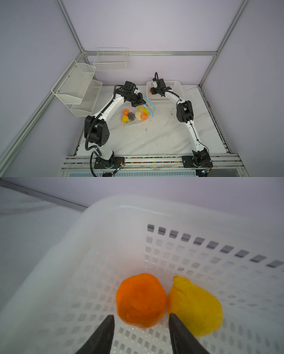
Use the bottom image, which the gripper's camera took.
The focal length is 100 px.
> I need the approach-axis distance from the fingertips to the white basket located at (x=107, y=222). I need it in cm.
3.7
> Do I correct left or right to get aligned with the white basket located at (x=107, y=222)?
left
> How much further along its pointing direction must the tool tip go to reach the level of the tangerine located at (x=141, y=299), in cm?
1.9
> The yellow fruit located at (x=196, y=307), left of the hand or right of it?
right
> Looking through the gripper camera, what's the vertical distance between the gripper's aim line and the yellow fruit located at (x=196, y=307), in cm?
0.4 up
> Report the depth value at the yellow fruit located at (x=196, y=307). I need it in cm.
10.1
